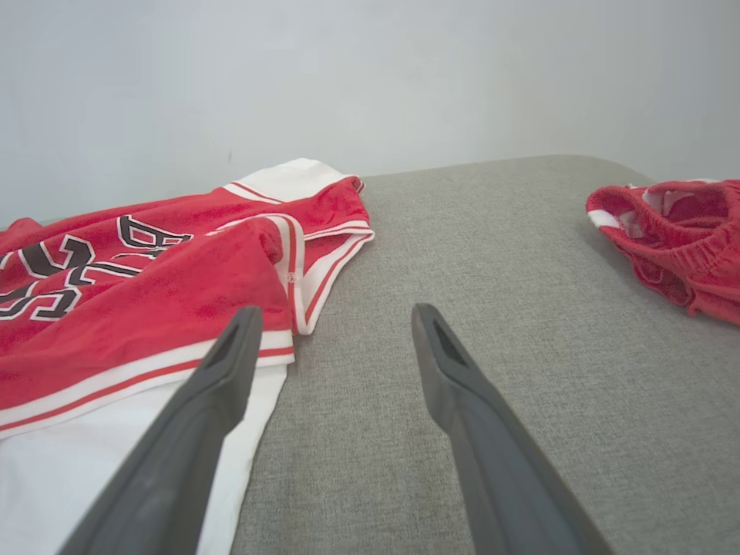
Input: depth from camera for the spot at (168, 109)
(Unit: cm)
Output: 53.2 cm.
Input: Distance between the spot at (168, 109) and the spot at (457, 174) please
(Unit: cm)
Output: About 41.7 cm, straight-line.
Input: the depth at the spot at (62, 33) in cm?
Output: Roughly 47.4 cm.
